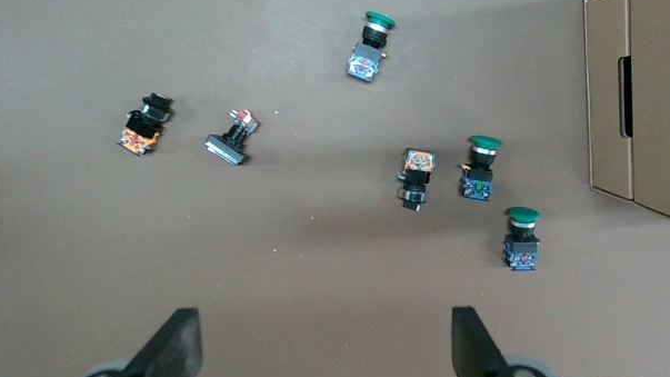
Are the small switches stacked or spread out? Spread out
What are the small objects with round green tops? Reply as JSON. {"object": "push button switches"}
After going 0.1 meters forward, am I still short of the box at (650, 90)? Format: JSON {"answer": true}
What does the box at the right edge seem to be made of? It seems to be made of brown cardboard.
Is the box at (650, 90) left or right of the gripper, and by how much, in metres? Roughly is fine. Format: JSON Use signs: + is right. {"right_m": 0.31}
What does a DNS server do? Translates domain names into IP addresses
